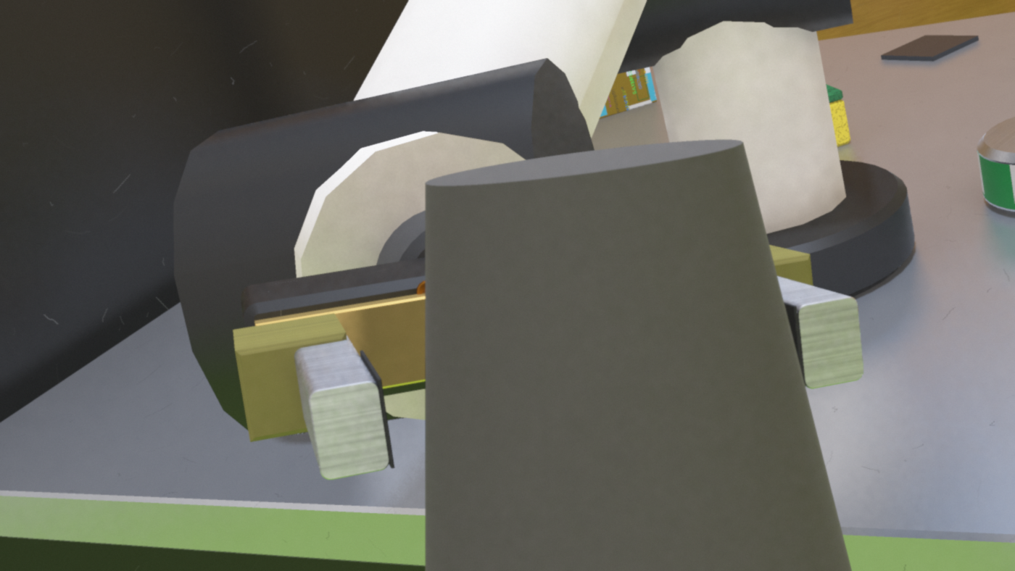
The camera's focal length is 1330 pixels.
(1) I want to know how far the spot at pixel (915, 201) is from the tile at (929, 48). Measure in cm.
Solution: 32.9 centimeters
(2) I want to know how far the spot at pixel (525, 503) is from the spot at pixel (840, 127). Measure in cm.
Solution: 72.0 centimeters
(3) I want to know how far the spot at pixel (515, 296) is from the spot at pixel (13, 543). Measure in cm.
Solution: 73.1 centimeters
(4) I want to know how far the spot at pixel (209, 48) is from the spot at pixel (829, 64). Measure in cm.
Solution: 49.3 centimeters
(5) Which sits in front relative to the camera, the spot at pixel (829, 64) or the spot at pixel (525, 503)?
Solution: the spot at pixel (525, 503)
(6) Which would the camera see as farther away: the spot at pixel (515, 296) or the tile at (929, 48)?
Solution: the tile at (929, 48)
